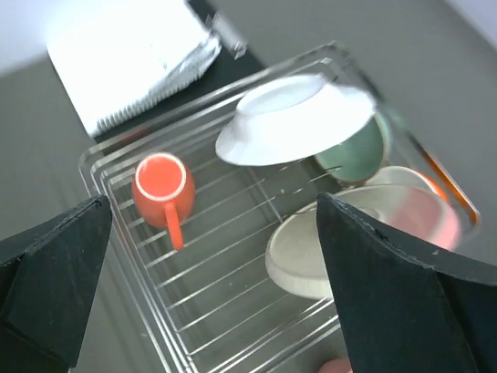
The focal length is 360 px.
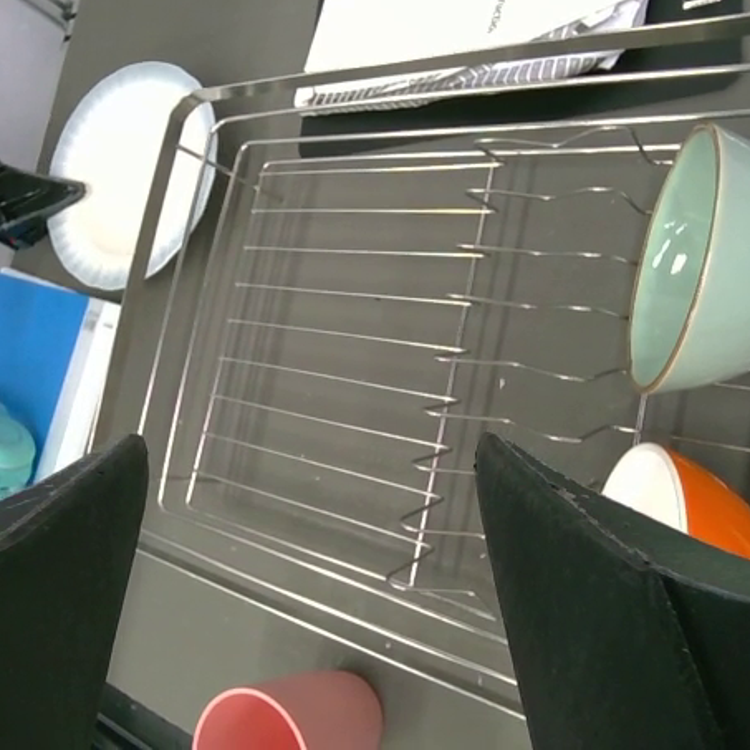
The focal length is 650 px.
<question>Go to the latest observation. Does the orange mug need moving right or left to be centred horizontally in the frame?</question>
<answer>Left.</answer>
